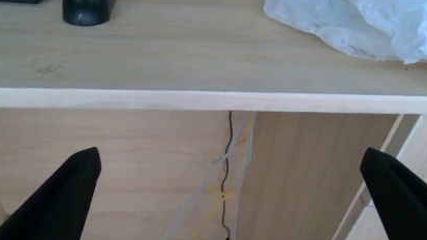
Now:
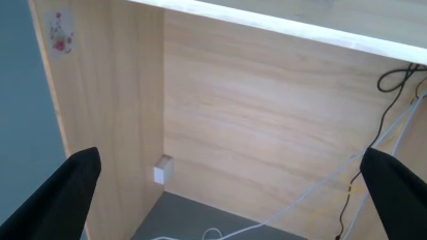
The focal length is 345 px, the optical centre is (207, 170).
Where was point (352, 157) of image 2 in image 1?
[214, 162]
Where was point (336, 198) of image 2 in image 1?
[215, 203]
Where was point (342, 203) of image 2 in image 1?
[222, 206]
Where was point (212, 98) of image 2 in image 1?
[38, 140]
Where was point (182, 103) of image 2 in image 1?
[3, 155]
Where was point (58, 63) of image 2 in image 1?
out of view
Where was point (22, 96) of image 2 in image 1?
out of view
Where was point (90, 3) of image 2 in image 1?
out of view
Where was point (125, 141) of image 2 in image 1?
out of view
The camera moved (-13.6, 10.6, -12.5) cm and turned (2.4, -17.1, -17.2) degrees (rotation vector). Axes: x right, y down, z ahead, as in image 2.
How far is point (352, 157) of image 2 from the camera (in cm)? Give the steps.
Same point in image 1: (214, 162)
Lens distortion: small
With the camera's turn undone = (214, 162) rotated by (-2.4, 17.1, 17.2) degrees = (319, 195)
Parallax in y = 195 − 157 = 38 px
Pixels from centre = 195 − 170 = 25 px
Depth = (focal length × move down − pixels from centre × move ahead) ÷ parallax = (345 × 10.6 − 25 × (-12.5)) ÷ 38 = (3657 − (-312.5)) ÷ 38 = 3969.5 ÷ 38 = 104.5 cm
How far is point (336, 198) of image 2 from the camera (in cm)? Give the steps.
Same point in image 1: (215, 203)
Lens distortion: small
With the camera's turn undone = (215, 203) rotated by (-2.4, 17.1, 17.2) degrees = (307, 236)
Parallax in y = 236 − 198 = 38 px
Pixels from centre = 236 − 170 = 66 px
Depth = (focal length × move down − pixels from centre × move ahead) ÷ parallax = (345 × 10.6 − 66 × (-12.5)) ÷ 38 = (3657 − (-825)) ÷ 38 = 4482 ÷ 38 = 117.9 cm
